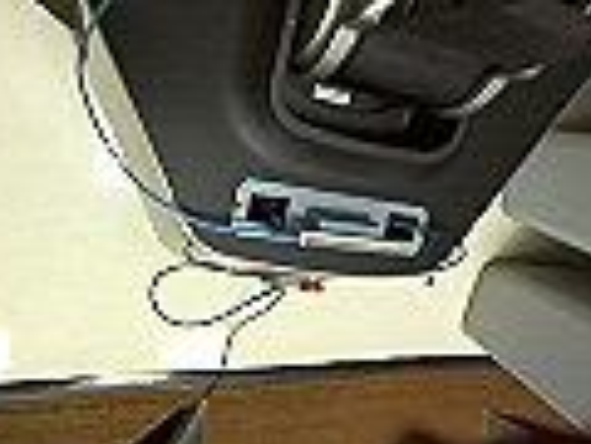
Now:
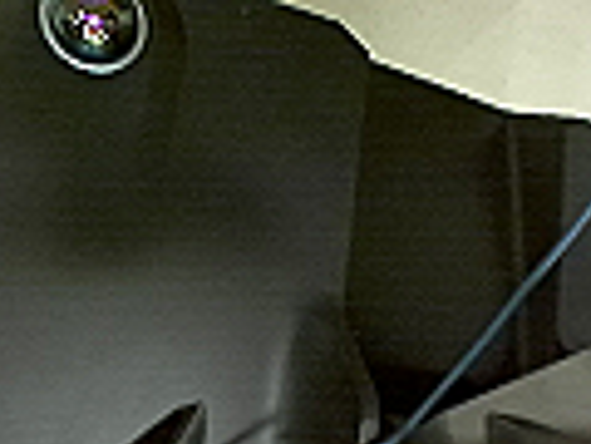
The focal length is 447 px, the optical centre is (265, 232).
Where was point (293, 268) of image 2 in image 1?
out of view
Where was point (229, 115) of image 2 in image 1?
out of view
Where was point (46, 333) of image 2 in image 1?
out of view
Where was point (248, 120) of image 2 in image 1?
out of view
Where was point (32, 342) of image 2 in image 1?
out of view
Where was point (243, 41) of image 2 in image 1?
out of view
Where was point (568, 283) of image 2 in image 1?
out of view
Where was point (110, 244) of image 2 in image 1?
out of view
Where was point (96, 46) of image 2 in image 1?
out of view
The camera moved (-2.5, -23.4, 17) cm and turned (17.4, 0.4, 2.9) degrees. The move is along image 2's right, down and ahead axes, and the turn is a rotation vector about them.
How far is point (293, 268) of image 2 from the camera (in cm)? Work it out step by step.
Match in image 1: out of view, so can't triangulate
Depth by eye ≈ 26.8 cm
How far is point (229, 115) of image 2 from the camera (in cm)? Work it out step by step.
Match in image 1: out of view, so can't triangulate
Depth by eye ≈ 26.6 cm
